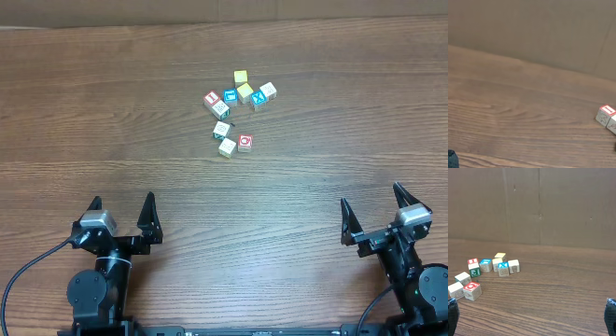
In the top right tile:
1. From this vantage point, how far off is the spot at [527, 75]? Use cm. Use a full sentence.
The image puts the spot at [527, 75] at a depth of 53.7 cm.
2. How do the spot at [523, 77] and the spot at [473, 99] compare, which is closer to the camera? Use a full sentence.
Looking at the spot at [523, 77] and the spot at [473, 99], what sits nearer the lens is the spot at [473, 99].
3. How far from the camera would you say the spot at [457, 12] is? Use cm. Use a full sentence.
Measured from the camera, the spot at [457, 12] is 59.3 cm away.
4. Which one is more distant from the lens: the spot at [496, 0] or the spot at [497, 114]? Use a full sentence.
Measured from the camera, the farther of the spot at [496, 0] and the spot at [497, 114] is the spot at [496, 0].
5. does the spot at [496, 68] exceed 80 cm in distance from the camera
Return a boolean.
false
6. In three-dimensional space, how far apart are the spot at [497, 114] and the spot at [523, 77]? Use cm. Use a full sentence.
The spot at [523, 77] lies at a distance from the spot at [497, 114] of about 16.7 cm.
